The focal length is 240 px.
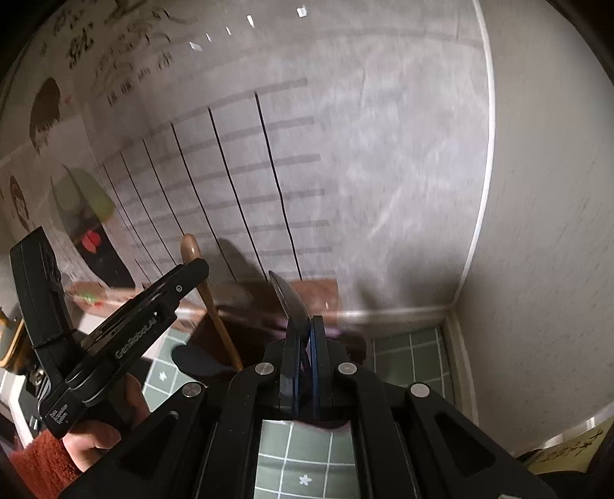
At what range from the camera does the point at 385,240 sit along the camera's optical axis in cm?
21.3

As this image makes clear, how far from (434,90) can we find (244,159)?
161 millimetres

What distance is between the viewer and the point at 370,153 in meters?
0.163

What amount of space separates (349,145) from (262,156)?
6.9 cm

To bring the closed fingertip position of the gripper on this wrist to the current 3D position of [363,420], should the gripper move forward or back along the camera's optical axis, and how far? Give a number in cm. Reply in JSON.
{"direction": "back", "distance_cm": 7.6}

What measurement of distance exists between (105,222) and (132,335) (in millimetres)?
258

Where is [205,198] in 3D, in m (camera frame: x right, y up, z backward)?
(-0.096, 0.059, -0.206)

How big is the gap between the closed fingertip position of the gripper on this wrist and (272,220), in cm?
11.7

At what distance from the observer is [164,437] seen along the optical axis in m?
0.044

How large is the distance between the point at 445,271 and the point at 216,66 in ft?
0.952

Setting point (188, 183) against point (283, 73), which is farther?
point (188, 183)

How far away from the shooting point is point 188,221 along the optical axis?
22.7cm

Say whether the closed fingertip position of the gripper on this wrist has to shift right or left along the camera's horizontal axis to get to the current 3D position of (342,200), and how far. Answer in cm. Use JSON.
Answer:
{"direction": "right", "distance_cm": 2.9}

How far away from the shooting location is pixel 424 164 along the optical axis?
0.159 meters

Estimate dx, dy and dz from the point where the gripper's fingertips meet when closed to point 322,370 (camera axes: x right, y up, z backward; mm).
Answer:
(5, -4, 49)

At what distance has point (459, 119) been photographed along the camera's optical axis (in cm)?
12.8

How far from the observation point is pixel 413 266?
0.749 feet

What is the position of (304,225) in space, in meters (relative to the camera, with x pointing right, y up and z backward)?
(-0.001, 0.032, -0.214)

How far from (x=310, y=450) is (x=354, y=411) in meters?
0.223

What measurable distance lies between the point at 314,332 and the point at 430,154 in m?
0.156

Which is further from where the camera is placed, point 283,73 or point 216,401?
point 283,73

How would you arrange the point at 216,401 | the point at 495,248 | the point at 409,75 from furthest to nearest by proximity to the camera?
the point at 495,248, the point at 409,75, the point at 216,401

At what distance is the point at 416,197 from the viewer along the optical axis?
0.180 meters

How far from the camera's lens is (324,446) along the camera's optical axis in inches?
8.26

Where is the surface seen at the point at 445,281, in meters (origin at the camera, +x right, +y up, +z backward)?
(0.158, -0.024, -0.235)

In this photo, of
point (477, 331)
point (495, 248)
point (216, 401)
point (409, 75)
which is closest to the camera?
point (216, 401)

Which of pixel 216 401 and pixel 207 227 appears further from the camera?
pixel 207 227
